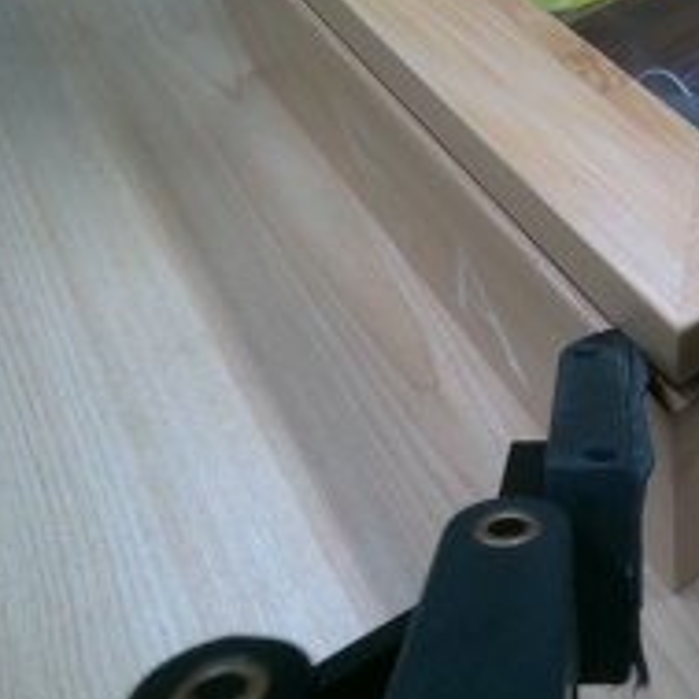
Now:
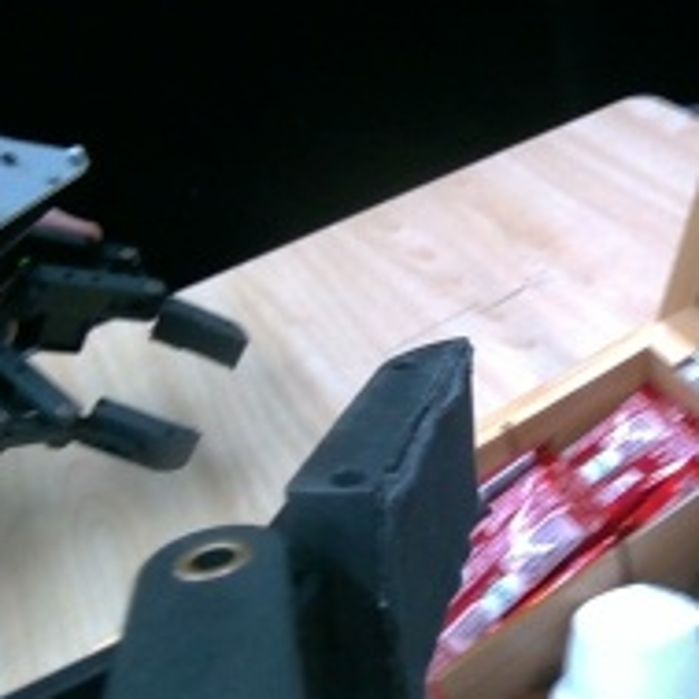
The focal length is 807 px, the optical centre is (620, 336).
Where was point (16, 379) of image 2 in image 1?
out of view
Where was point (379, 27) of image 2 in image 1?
out of view
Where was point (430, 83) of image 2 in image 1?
out of view
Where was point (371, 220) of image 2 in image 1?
out of view
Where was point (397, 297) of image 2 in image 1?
out of view
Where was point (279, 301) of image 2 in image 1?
out of view
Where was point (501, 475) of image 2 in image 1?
out of view
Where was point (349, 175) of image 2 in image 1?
out of view
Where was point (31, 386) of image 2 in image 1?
out of view
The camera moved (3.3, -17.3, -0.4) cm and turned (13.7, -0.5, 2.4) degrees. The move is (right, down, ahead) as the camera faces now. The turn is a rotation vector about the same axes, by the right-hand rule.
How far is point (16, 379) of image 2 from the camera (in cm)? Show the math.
Same point in image 1: out of view, so can't triangulate
Estimated depth: about 30.2 cm
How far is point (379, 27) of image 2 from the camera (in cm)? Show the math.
Same point in image 1: out of view, so can't triangulate
Estimated depth: about 117.8 cm
